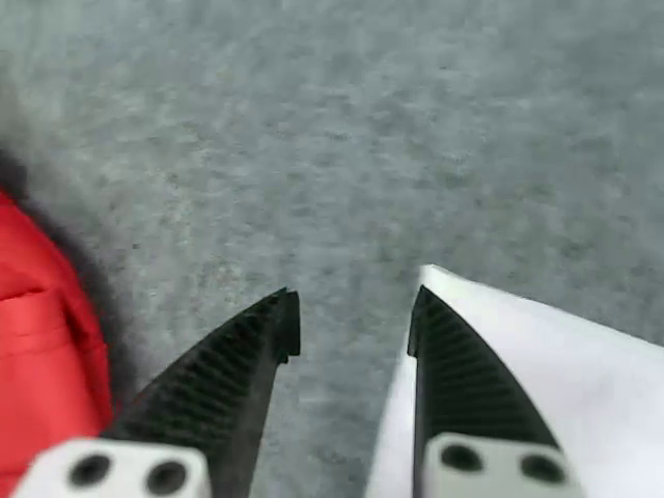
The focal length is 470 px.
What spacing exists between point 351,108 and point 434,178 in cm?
4.1

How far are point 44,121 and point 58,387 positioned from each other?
0.091 m

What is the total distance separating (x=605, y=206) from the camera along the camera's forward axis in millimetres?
184

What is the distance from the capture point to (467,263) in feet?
0.591

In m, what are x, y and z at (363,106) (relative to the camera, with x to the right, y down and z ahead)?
(0.014, -0.050, 0.174)

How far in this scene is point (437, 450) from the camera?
0.076m

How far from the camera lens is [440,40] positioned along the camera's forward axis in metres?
0.174

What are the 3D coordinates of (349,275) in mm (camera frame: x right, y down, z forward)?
(9, 12, 177)

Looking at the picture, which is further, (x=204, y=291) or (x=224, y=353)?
(x=204, y=291)

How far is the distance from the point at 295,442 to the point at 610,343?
12.3 centimetres

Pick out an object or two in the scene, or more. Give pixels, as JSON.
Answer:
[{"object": "white shirt", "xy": [540, 395]}, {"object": "red shirt", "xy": [42, 352]}]

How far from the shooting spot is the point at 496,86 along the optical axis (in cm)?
17.7

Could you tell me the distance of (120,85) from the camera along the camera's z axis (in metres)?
0.166

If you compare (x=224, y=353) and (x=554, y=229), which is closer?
(x=224, y=353)

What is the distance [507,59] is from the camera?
17.7 centimetres

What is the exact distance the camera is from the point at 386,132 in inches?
6.89

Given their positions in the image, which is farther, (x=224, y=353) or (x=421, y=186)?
(x=421, y=186)

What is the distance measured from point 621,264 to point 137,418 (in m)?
0.183
